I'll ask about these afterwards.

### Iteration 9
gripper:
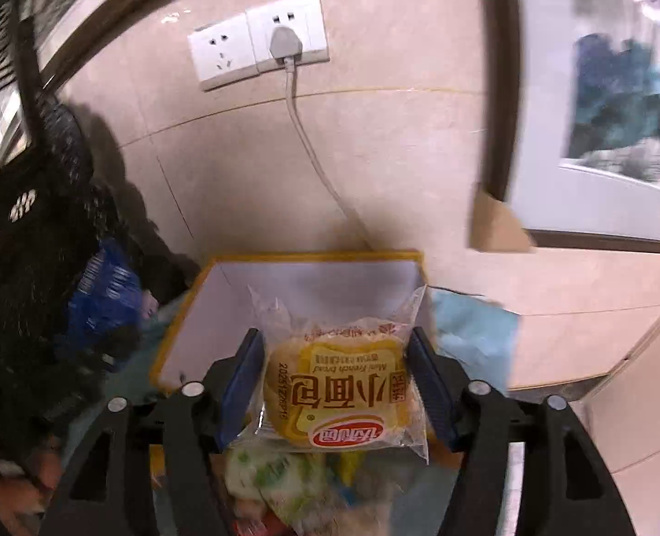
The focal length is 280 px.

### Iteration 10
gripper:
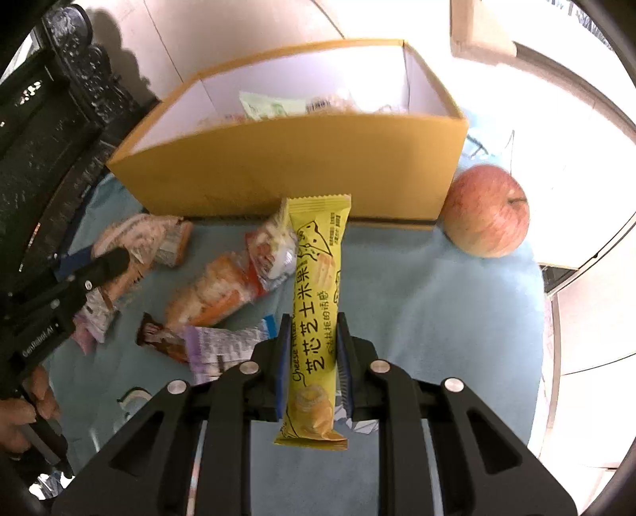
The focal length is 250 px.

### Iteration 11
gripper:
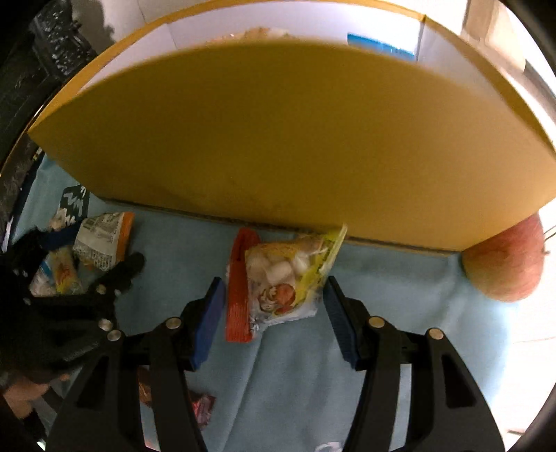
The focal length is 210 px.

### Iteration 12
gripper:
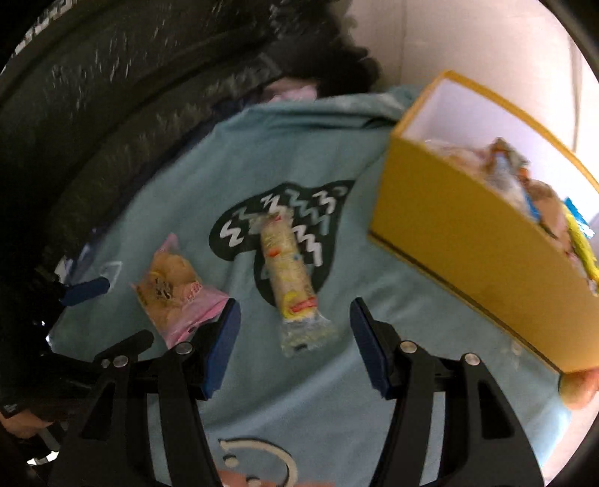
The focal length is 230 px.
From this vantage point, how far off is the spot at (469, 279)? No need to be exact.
Roughly 15cm from the viewpoint.
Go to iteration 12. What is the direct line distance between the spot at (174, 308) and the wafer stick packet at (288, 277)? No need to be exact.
About 11cm.
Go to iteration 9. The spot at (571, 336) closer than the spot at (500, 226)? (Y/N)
N
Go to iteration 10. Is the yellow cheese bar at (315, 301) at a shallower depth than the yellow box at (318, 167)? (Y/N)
Y
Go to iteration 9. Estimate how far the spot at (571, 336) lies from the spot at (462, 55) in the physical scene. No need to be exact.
They're about 68cm apart.
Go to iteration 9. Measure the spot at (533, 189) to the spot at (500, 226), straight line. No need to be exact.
It comes to 7cm.
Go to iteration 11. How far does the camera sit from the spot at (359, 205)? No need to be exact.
The depth is 9cm.
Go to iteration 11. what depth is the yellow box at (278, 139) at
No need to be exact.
Estimated at 6cm.
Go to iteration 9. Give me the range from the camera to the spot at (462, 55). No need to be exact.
That's 21cm.
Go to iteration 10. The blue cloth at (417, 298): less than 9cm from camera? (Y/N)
N
